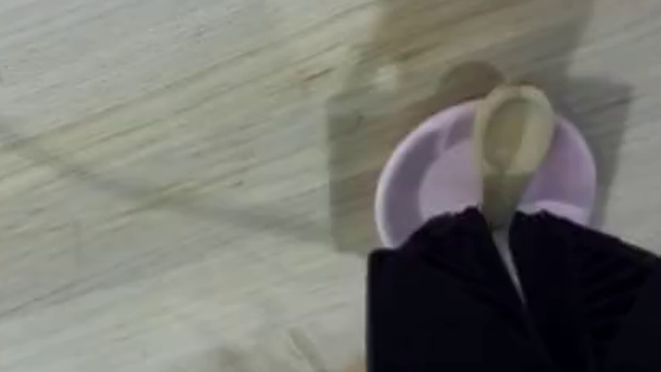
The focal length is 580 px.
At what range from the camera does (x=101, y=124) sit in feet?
0.66

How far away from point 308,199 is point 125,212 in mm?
66

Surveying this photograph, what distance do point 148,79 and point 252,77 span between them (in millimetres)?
33

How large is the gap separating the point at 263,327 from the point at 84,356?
0.249ft

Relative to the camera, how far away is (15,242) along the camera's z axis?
22.1cm

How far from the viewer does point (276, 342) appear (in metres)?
0.25

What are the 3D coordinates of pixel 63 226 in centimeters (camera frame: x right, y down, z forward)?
(-9.7, 1.5, 21.9)

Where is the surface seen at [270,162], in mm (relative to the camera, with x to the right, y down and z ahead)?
(-21, -8, 208)

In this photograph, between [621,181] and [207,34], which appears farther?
[621,181]

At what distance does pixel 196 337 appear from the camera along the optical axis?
24.7 cm

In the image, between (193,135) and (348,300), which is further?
(348,300)

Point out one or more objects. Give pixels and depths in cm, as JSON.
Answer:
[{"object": "wooden spoon", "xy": [512, 143], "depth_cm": 19.5}, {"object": "pink plate", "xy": [419, 177], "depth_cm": 20.7}]

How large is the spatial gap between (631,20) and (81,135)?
7.35 inches

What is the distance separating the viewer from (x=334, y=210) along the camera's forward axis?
219 millimetres

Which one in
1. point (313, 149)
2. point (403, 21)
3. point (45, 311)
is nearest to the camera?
point (403, 21)

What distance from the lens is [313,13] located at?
18.3 centimetres

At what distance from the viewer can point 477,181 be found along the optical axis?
0.21 meters

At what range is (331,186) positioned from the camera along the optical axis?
0.21m
